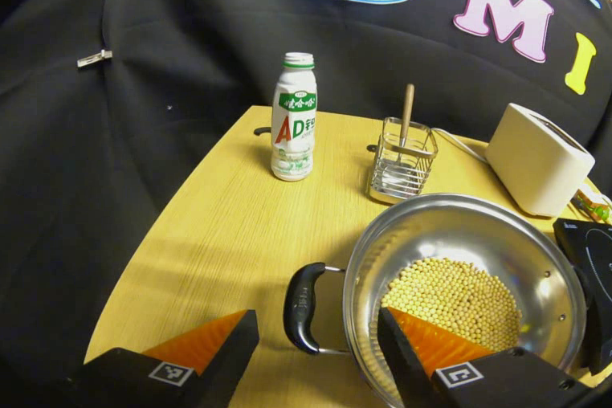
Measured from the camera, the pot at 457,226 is 27.2 centimetres away.
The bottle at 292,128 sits 32.5 centimetres from the camera.
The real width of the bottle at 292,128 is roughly 5.6 centimetres.
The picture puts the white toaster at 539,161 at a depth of 34.1 centimetres.
